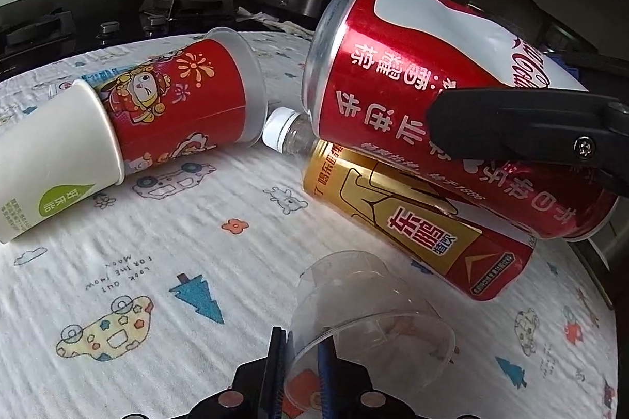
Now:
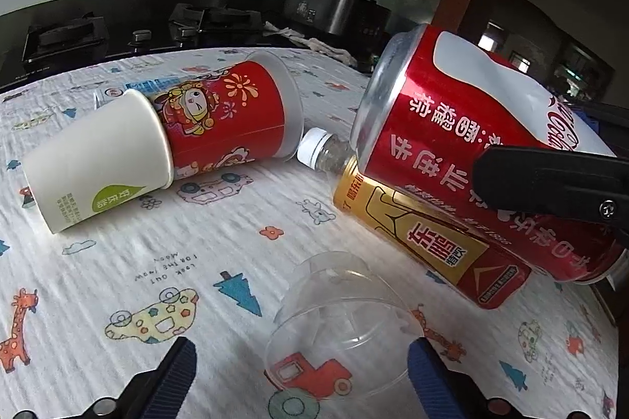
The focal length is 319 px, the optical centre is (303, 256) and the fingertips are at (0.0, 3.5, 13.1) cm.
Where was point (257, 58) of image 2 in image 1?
[217, 36]
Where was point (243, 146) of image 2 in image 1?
[200, 131]
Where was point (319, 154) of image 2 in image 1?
[286, 135]
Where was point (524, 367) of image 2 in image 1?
[522, 361]
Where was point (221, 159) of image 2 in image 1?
[177, 147]
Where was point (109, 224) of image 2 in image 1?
[60, 228]
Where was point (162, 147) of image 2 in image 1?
[109, 139]
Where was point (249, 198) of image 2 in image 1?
[211, 189]
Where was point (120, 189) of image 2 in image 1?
[67, 189]
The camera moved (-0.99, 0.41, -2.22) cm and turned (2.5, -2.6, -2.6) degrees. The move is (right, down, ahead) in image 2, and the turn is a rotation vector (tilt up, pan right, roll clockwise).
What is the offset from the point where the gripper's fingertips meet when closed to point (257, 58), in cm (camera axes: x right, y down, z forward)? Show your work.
In image 1: (217, 36)
Lens distortion: too large to triangulate
Depth ≈ 19.5 cm
Right of the camera ≈ -3.2 cm
Down from the camera ≈ -14.3 cm
From the fingertips = (right, down, depth) − fingertips = (-3.2, -14.3, 19.5) − (0.0, 3.5, 13.1) = (-3.2, -17.8, 6.4) cm
Between the fingers? no
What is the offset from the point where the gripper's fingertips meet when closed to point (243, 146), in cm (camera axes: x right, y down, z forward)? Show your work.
In image 1: (200, 131)
Lens distortion: too large to triangulate
Depth ≈ 19.6 cm
Right of the camera ≈ -3.9 cm
Down from the camera ≈ -7.2 cm
From the fingertips = (right, down, depth) − fingertips = (-3.9, -7.2, 19.6) − (0.0, 3.5, 13.1) = (-3.9, -10.7, 6.5) cm
Between the fingers? no
